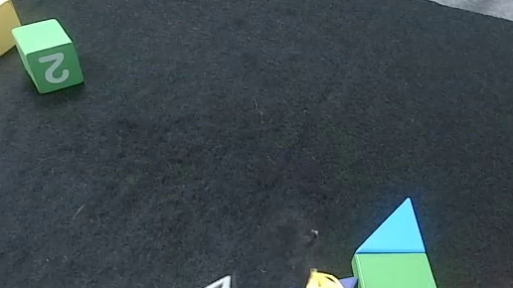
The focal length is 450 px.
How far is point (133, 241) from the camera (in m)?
0.21
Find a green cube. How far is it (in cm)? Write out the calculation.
Location: (48, 56)
Edge pixels: (36, 22), (61, 89)
Size in the image = sqrt((61 - 36)^2 + (89 - 22)^2) = 72 px
True size ≈ 4.1 cm
Distance = focal length * true size / size in the image = 450 * 4.1 / 72 = 25.6 cm
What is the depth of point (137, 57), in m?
0.30
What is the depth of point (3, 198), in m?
0.22
